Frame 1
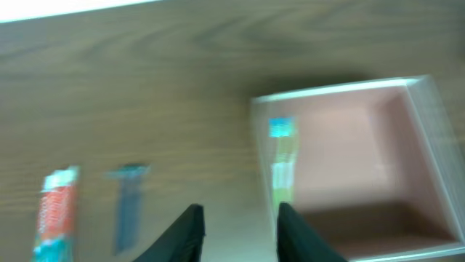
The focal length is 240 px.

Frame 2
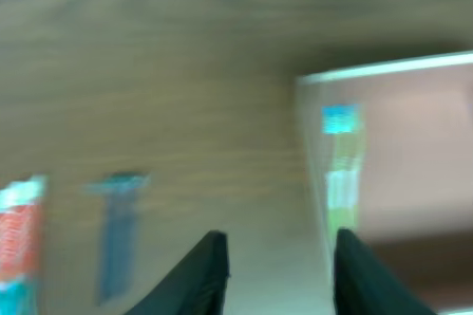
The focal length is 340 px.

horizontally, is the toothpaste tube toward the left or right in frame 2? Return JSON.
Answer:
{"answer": "left"}
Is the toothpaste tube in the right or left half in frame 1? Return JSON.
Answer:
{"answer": "left"}
